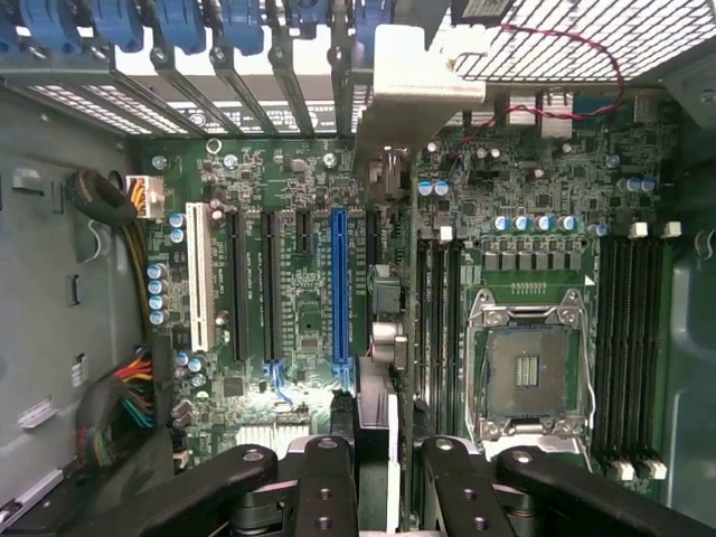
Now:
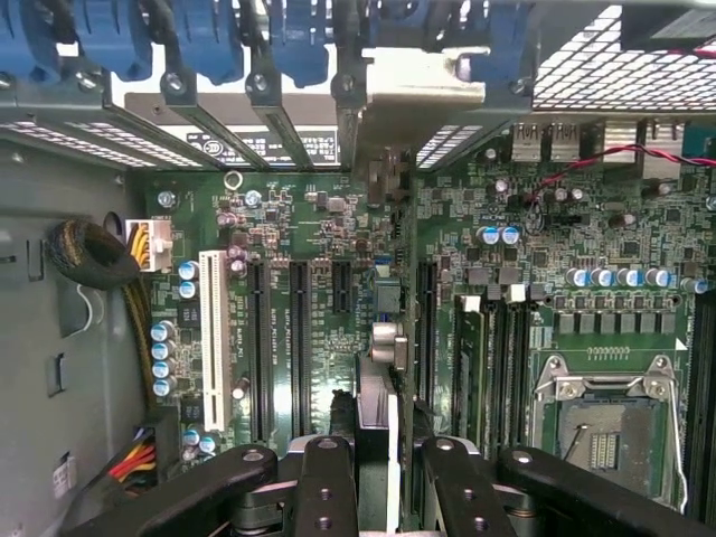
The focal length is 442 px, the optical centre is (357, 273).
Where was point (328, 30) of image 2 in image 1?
[263, 16]
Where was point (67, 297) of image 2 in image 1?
[81, 231]
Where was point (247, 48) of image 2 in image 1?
[209, 29]
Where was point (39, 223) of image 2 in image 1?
[60, 169]
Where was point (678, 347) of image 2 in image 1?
[587, 282]
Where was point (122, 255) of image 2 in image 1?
[124, 201]
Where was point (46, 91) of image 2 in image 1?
[71, 60]
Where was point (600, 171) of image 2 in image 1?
[517, 135]
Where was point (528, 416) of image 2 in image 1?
[462, 342]
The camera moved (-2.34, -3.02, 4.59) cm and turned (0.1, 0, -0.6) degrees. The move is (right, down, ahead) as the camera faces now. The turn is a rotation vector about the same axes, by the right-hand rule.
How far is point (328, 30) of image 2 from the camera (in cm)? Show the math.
Same point in image 1: (263, 16)
Lens distortion: small
Corrected for the turn = (263, 16) rotated by (-0.1, 0, 0.6) degrees = (266, 16)
Shift in x = 266 - 328 = -62 px
Pixels from centre = 266 - 357 = -91 px
Depth = (focal length × move right - pixels from centre × move ahead) / shift = (442 × (-2.34) - (-91) × 4.59) / (-62) = (-1034.28 - (-417.69)) / (-62) = -616.59 / (-62) = 9.9 cm
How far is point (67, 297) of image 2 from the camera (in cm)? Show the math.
Same point in image 1: (81, 231)
Lens distortion: small
Corrected for the turn = (81, 231) rotated by (-0.1, 0, 0.6) degrees = (81, 229)
Shift in y = 229 - 297 = -68 px
Pixels from centre = 229 - 273 = -44 px
Depth = (focal length × move down - pixels from centre × move ahead) / shift = (442 × (-3.02) - (-44) × 4.59) / (-68) = (-1334.84 - (-201.96)) / (-68) = -1132.88 / (-68) = 16.7 cm
